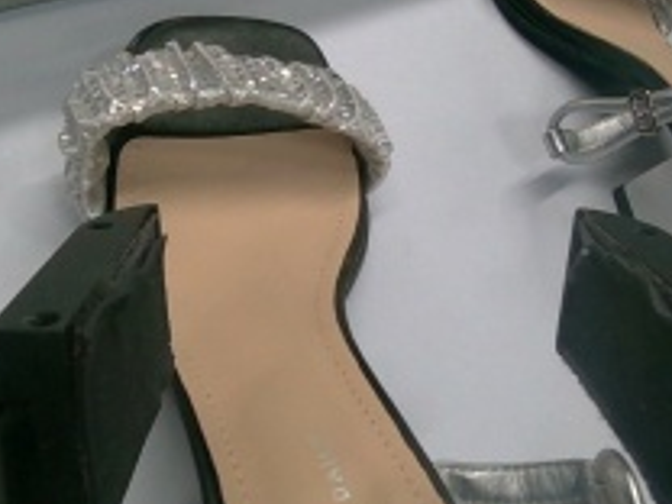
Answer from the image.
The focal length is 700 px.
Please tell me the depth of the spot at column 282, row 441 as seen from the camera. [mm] 143mm
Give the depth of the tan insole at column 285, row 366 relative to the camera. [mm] 159mm
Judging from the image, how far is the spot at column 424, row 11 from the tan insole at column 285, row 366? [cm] 21.8cm
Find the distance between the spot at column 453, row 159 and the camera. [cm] 27.3cm
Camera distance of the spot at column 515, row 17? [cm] 33.5cm
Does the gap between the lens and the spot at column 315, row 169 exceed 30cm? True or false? False
